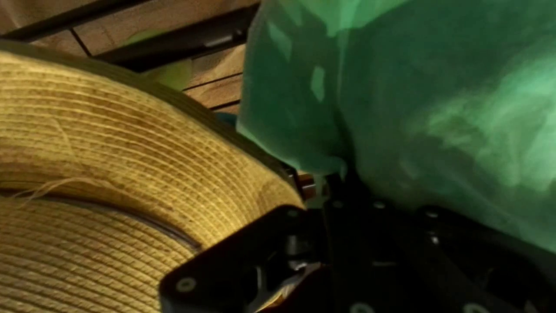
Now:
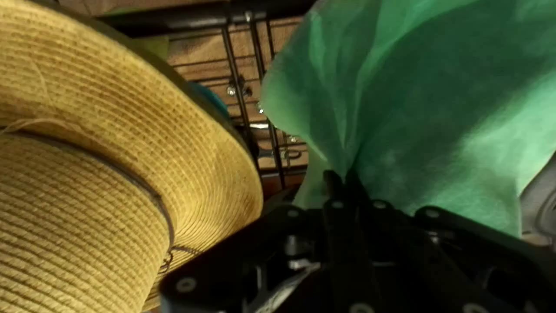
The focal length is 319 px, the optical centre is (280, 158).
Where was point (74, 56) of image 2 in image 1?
[95, 105]
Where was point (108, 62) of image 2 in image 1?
[131, 106]
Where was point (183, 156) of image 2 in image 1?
[221, 196]
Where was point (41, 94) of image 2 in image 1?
[65, 151]
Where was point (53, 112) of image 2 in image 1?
[80, 169]
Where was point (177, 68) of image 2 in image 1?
[204, 87]
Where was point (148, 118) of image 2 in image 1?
[180, 162]
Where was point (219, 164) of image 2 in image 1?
[260, 198]
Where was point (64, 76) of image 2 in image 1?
[87, 129]
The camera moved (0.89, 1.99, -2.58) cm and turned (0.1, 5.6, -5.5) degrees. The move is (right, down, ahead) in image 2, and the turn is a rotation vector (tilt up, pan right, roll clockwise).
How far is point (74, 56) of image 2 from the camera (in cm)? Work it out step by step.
In image 1: (95, 105)
Lens distortion: small
Corrected for the turn = (95, 105) rotated by (-0.1, -5.6, 5.5) degrees = (57, 82)
Shift in y = 82 - 56 = 26 px
Pixels from centre = 82 - 158 = -76 px
Depth = (focal length * move down - pixels from centre * move ahead) / shift = (319 * 1.99 - (-76) * (-2.58)) / 26 = (634.81 - 196.08) / 26 = 438.73 / 26 = 16.9 cm
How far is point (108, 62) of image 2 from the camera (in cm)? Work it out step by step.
In image 1: (131, 106)
Lens distortion: small
Corrected for the turn = (131, 106) rotated by (-0.1, -5.6, 5.5) degrees = (97, 88)
Shift in y = 88 - 62 = 26 px
Pixels from centre = 88 - 158 = -70 px
Depth = (focal length * move down - pixels from centre * move ahead) / shift = (319 * 1.99 - (-70) * (-2.58)) / 26 = (634.81 - 180.6) / 26 = 454.21 / 26 = 17.5 cm
